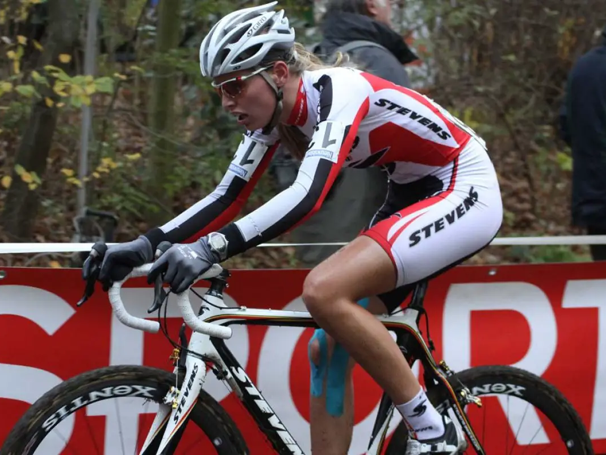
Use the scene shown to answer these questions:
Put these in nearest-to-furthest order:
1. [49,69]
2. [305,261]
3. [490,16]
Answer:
[305,261], [49,69], [490,16]

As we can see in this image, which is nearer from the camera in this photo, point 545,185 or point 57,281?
point 57,281

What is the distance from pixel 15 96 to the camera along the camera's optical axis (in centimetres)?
1201

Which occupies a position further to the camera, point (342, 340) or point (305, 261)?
point (305, 261)

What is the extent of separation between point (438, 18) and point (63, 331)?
10.3 m

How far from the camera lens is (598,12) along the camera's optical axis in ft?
56.6

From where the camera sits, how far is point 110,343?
730 centimetres

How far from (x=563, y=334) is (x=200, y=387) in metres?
3.06

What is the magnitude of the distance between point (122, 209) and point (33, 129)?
1.29 m

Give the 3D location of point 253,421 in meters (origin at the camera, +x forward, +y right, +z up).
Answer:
(7.20, -0.21, -0.82)

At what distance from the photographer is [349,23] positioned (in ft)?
29.6

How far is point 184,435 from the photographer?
6056 mm

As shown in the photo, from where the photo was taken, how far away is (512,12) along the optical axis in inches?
673

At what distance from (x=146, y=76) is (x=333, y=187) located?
181 inches

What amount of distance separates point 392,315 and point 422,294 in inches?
6.2

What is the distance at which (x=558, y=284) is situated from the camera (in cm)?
848

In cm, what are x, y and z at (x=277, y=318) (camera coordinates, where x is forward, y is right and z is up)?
(626, -9, -33)

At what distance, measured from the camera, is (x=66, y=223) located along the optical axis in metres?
13.1

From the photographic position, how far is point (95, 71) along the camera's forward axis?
11843 millimetres

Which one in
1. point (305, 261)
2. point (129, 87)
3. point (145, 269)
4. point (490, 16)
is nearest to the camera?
point (145, 269)

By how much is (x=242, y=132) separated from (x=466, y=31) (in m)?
5.40

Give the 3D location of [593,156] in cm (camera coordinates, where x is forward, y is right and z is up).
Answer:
(987, 168, 41)

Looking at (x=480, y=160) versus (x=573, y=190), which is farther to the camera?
(x=573, y=190)
